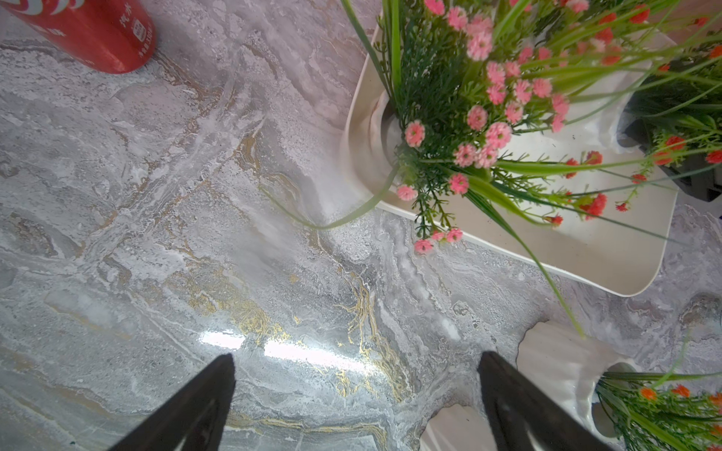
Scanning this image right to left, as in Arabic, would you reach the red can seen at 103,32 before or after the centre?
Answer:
after
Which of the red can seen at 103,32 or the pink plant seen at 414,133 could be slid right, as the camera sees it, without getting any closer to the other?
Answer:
the pink plant
